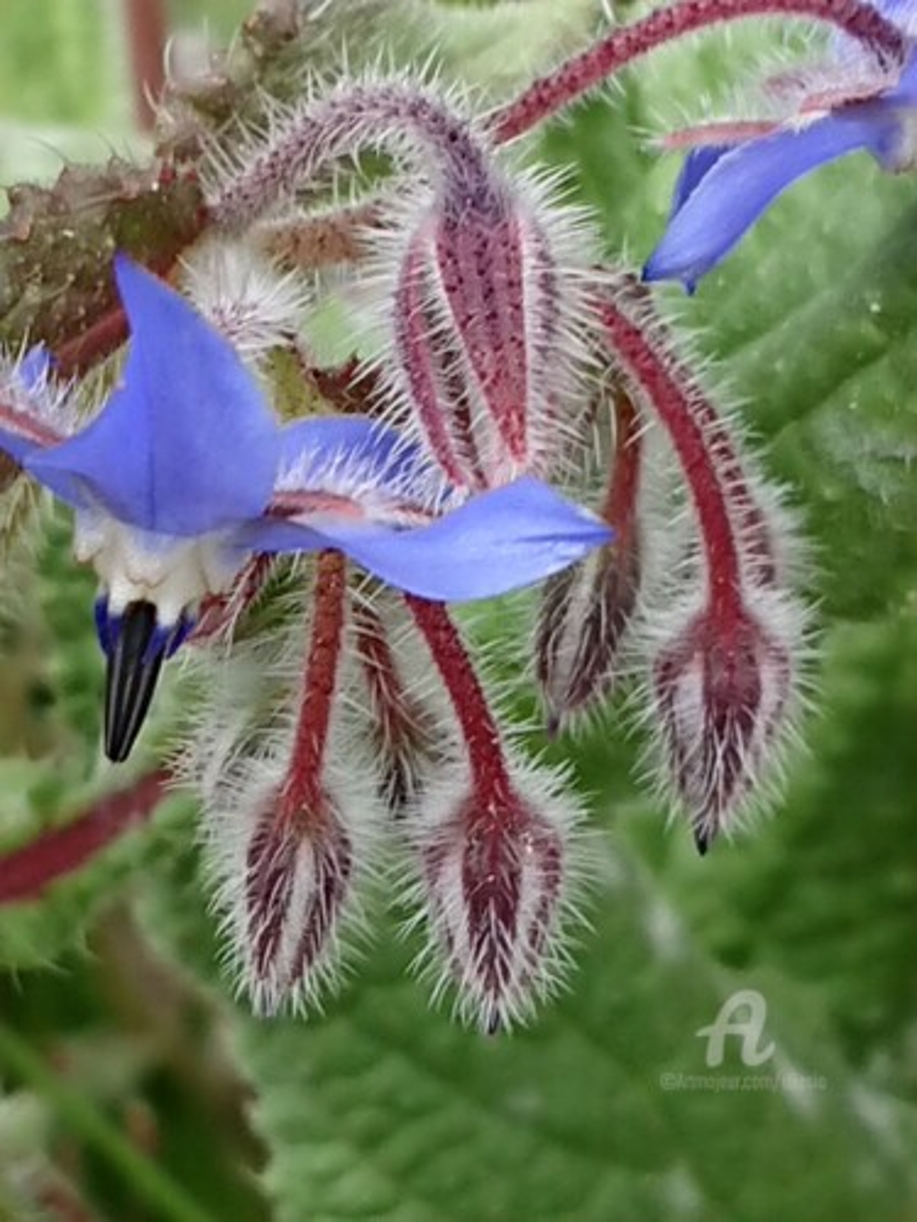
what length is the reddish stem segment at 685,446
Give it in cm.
1.6 cm
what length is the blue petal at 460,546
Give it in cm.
1.5 cm
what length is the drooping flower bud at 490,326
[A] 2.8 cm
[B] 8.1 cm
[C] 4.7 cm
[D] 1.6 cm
[D]
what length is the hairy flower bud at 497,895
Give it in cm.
1.1 cm
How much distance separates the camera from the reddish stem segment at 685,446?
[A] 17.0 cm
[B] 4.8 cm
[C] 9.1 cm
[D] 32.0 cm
[A]
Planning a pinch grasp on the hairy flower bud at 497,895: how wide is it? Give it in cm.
0.7 cm
